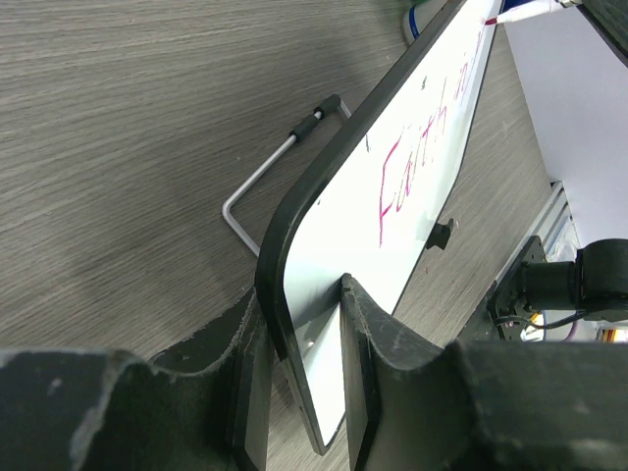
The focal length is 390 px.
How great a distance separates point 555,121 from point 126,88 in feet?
2.258

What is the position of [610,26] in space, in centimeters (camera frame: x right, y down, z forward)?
(17.1, -12.2, 22.1)

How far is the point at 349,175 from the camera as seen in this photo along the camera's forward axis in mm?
114

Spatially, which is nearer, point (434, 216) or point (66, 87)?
point (66, 87)

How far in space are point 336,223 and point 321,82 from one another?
0.231m

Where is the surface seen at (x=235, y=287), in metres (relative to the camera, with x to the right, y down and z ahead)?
(-0.049, 0.030, 0.238)

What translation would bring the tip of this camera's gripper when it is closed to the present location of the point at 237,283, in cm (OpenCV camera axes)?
(-4.4, 1.0, 9.0)

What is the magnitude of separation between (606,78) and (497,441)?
751 millimetres

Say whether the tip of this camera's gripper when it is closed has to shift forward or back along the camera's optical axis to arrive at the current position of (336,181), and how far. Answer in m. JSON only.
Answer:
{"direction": "back", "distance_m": 0.043}

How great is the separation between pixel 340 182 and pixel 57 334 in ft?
0.502

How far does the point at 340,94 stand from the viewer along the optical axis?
0.328m

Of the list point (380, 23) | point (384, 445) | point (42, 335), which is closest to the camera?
point (384, 445)

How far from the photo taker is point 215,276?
23.0cm

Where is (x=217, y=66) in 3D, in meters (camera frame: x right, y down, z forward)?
(-0.064, -0.112, 0.250)

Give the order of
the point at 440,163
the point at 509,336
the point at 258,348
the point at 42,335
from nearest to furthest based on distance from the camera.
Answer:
1. the point at 258,348
2. the point at 42,335
3. the point at 440,163
4. the point at 509,336

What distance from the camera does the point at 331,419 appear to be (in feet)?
0.709

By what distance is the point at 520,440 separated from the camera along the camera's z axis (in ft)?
0.097

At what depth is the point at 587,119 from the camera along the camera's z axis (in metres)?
0.623

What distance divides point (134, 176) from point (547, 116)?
0.691 m

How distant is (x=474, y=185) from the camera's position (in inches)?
18.73

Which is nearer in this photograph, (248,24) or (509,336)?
(248,24)

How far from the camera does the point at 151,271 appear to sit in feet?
0.675

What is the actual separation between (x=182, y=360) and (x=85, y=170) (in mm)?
161

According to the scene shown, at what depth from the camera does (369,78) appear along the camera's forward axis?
0.360m

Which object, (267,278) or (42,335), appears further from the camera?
(42,335)

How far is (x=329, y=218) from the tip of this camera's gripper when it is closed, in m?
0.045

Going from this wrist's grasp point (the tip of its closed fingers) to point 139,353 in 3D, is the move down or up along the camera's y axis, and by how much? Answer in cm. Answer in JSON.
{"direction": "down", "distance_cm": 4.1}
